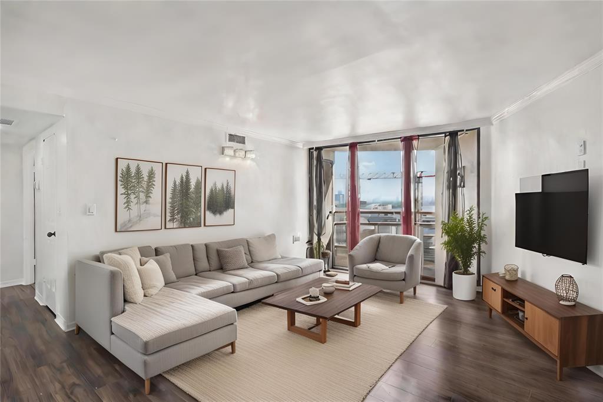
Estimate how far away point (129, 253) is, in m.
3.643
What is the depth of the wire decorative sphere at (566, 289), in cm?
290.6
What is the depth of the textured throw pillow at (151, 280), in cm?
343.6
